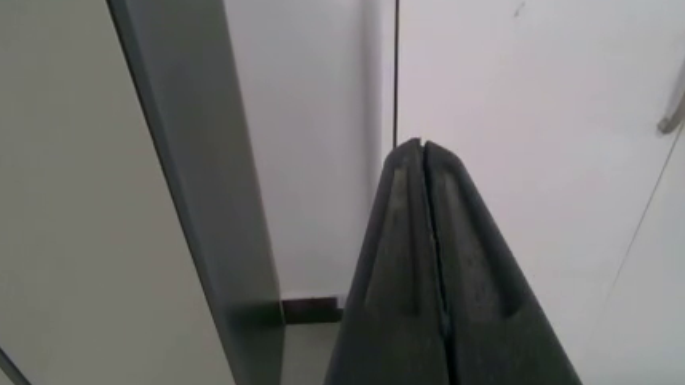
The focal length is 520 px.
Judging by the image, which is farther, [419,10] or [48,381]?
[48,381]

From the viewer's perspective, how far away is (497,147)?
384 mm

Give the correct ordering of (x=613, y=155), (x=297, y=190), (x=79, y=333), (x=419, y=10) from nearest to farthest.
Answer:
1. (x=419, y=10)
2. (x=613, y=155)
3. (x=79, y=333)
4. (x=297, y=190)

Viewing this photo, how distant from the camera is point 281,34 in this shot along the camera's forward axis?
1.884ft

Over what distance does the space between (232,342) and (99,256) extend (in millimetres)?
193

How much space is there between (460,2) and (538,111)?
0.110m

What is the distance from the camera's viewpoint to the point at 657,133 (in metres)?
0.381

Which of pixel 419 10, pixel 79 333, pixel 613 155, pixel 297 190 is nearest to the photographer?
pixel 419 10

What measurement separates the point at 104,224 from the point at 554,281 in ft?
1.400

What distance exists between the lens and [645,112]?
36.5 cm

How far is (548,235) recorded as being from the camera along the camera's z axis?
475mm

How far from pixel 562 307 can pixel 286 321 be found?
56.3 centimetres

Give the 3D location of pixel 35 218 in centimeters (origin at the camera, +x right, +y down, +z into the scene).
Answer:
(-22.9, 1.9, 40.9)

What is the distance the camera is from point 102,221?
0.415 m

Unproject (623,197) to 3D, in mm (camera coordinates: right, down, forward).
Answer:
(245, 4, 437)

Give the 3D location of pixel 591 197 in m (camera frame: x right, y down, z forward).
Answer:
(0.215, 0.004, 0.435)

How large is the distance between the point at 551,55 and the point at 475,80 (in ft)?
0.167

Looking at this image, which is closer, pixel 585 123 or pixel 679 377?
pixel 585 123

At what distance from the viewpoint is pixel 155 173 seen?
1.239ft

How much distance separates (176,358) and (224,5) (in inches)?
15.30

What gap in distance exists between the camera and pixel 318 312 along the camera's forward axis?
98.7cm

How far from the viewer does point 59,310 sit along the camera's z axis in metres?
0.507

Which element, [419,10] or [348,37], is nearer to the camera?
[419,10]
